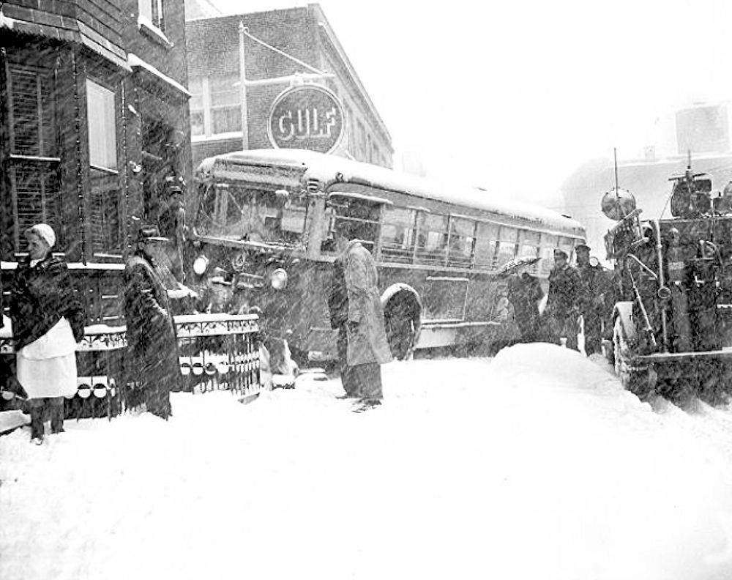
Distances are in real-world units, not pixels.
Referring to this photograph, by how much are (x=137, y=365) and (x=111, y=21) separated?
439cm

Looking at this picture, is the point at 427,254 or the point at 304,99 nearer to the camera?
the point at 427,254

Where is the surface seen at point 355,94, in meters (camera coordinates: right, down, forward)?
(-0.34, -6.29, 22.34)

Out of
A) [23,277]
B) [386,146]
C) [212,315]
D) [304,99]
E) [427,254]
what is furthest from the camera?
[386,146]

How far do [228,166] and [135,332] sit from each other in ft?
13.4

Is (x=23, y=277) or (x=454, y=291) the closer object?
(x=23, y=277)

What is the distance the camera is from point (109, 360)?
5324 millimetres

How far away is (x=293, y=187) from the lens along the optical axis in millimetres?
8492

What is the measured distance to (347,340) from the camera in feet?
21.8

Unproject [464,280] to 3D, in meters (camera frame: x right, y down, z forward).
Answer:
(1.46, -0.14, 10.32)

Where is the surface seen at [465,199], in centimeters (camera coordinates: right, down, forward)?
(148, -135, 1038)

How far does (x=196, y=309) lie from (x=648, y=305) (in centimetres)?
496

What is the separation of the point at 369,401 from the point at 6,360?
3.02 m

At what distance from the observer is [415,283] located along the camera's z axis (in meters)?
9.57

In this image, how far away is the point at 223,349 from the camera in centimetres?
618

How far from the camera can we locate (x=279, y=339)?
7.79 meters

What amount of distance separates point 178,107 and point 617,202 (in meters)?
7.09

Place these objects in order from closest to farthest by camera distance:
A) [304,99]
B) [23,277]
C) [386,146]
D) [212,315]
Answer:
[23,277], [212,315], [304,99], [386,146]

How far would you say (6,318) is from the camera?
538cm

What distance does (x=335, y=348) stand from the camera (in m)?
8.40

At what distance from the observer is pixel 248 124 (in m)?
17.3

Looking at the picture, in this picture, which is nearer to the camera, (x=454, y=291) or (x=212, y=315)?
(x=212, y=315)

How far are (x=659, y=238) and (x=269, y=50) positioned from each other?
13.4 meters
